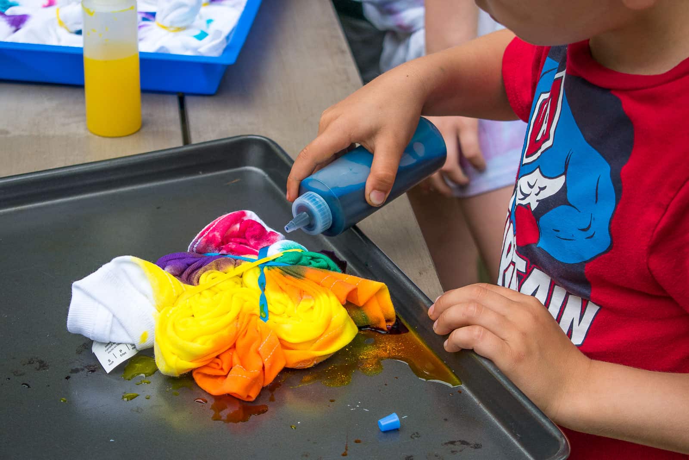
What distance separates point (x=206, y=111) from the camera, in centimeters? 105 centimeters, roughly.
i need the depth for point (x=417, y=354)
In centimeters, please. I'd say 76 centimeters.
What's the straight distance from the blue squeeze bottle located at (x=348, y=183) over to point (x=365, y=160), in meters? roughly 0.03 meters
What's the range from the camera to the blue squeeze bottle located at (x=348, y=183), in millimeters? Around 800 millimeters.
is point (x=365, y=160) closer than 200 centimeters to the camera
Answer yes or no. Yes.
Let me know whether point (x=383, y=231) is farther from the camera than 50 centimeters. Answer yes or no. Yes.
